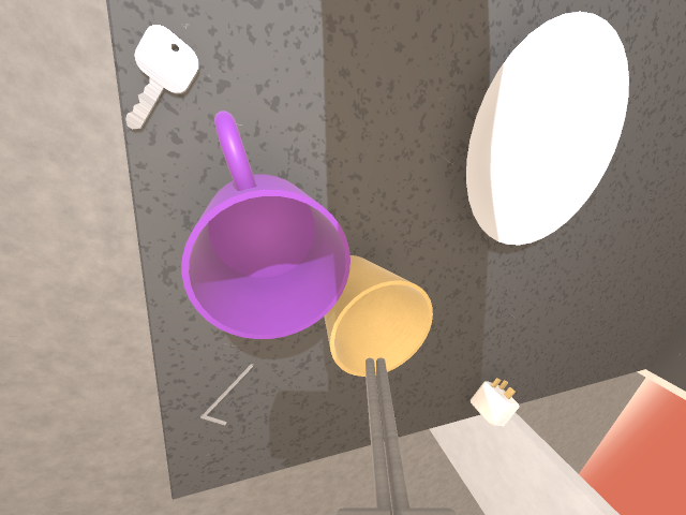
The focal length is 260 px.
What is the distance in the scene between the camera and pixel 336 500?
1.871m

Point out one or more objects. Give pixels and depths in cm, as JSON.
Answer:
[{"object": "plug", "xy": [495, 402], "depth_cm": 37.7}, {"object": "cup", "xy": [376, 319], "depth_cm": 23.9}, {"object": "hex key", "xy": [221, 397], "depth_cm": 25.0}, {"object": "mug", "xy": [263, 252], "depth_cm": 21.0}, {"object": "plate", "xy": [547, 128], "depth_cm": 25.8}]

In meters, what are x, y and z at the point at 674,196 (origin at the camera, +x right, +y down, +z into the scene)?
(0.499, -0.091, 0.391)

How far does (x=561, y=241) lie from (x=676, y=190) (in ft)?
0.755

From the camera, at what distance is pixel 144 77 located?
152 millimetres

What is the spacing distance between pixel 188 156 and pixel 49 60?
2.985 ft

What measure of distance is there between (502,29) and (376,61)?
0.115 m

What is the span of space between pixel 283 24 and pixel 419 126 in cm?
12.1

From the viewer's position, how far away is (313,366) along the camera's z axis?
27.8cm

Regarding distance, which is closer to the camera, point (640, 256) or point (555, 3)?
point (555, 3)

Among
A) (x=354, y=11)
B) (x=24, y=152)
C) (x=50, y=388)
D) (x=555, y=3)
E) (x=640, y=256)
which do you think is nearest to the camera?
(x=354, y=11)

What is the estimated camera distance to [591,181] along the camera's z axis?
289mm

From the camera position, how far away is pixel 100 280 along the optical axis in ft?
2.864

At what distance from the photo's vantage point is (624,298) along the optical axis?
460 millimetres

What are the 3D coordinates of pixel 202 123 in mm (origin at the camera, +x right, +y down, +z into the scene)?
(-92, -87, 169)

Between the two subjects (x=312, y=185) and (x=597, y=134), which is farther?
(x=597, y=134)

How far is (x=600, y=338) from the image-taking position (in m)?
0.488

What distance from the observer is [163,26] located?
0.482 ft
